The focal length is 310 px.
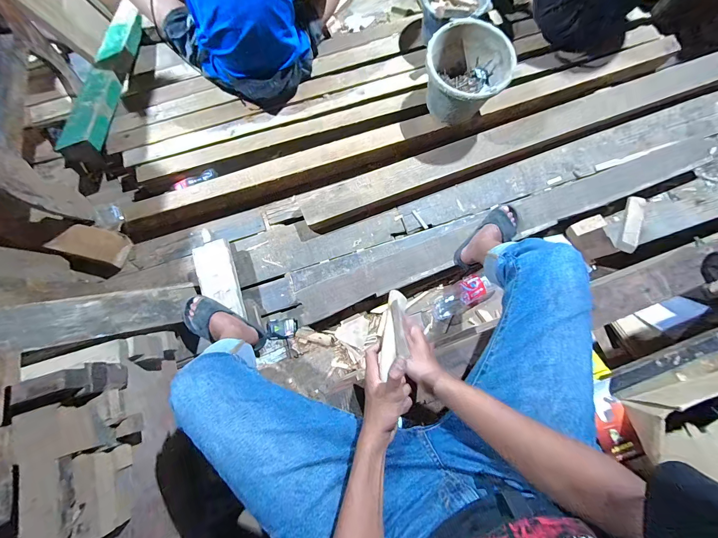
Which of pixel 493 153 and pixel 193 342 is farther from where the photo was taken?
pixel 493 153

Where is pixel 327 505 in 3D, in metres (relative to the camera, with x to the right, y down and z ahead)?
(-0.043, 0.324, 0.424)

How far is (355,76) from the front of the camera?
1.147m

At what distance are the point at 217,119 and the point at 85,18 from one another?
699 millimetres

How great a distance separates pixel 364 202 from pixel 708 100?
1491 mm

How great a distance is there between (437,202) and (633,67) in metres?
1.040

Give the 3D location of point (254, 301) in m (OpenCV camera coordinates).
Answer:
(-0.365, 0.114, 1.080)

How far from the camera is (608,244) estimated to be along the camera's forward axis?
3.389 feet

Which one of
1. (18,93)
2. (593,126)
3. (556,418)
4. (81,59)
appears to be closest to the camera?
(556,418)

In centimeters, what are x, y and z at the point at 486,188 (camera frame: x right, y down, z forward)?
(50.7, -32.1, 123.0)

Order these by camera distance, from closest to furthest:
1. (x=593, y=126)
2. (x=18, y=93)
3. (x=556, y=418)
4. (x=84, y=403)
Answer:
(x=556, y=418), (x=84, y=403), (x=18, y=93), (x=593, y=126)

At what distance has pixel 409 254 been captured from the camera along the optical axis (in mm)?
1048

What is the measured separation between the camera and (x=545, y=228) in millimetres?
1113

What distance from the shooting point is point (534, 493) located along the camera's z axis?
405 mm

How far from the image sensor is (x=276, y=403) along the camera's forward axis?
0.481m

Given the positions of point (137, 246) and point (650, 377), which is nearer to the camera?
point (650, 377)

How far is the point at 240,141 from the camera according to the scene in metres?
1.125

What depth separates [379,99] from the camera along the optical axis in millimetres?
1171

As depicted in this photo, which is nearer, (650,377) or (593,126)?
(650,377)

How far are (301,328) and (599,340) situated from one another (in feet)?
3.337

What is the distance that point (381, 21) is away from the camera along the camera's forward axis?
1.350 metres

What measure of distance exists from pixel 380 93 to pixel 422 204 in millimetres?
446

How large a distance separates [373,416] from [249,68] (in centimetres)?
107.2
